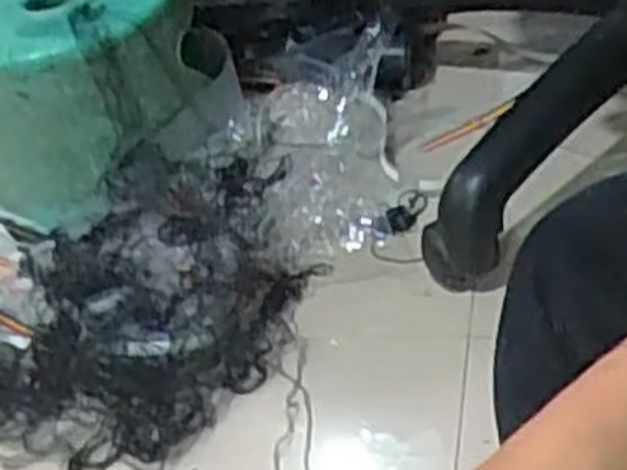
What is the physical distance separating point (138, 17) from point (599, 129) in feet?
1.32

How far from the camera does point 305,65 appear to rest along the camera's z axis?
1.05 m

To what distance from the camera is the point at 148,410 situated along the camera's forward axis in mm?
763

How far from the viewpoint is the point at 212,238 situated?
0.84 metres

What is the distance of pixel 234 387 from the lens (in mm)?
784

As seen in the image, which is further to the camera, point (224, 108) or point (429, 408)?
point (224, 108)

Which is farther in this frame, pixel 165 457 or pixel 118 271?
pixel 118 271

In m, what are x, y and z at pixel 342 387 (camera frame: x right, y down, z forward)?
(0.021, 0.110, 0.765)

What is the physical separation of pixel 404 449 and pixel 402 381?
65 millimetres

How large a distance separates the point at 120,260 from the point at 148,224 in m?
0.04

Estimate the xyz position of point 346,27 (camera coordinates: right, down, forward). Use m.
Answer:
(0.034, -0.200, 1.057)

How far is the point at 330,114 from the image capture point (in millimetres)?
931

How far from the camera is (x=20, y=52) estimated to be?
0.86 meters

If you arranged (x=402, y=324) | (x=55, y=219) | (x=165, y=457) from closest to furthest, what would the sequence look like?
(x=165, y=457), (x=402, y=324), (x=55, y=219)

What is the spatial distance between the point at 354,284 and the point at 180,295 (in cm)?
13.7

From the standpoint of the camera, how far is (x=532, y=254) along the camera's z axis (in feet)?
1.54

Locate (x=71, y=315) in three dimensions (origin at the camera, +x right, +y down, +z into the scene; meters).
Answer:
(-0.183, 0.062, 0.829)

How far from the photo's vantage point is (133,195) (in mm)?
886

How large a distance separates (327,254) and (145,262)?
141 millimetres

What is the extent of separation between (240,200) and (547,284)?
42.6 cm

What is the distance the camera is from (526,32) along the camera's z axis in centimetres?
104.7

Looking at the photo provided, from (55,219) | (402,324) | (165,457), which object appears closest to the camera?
(165,457)
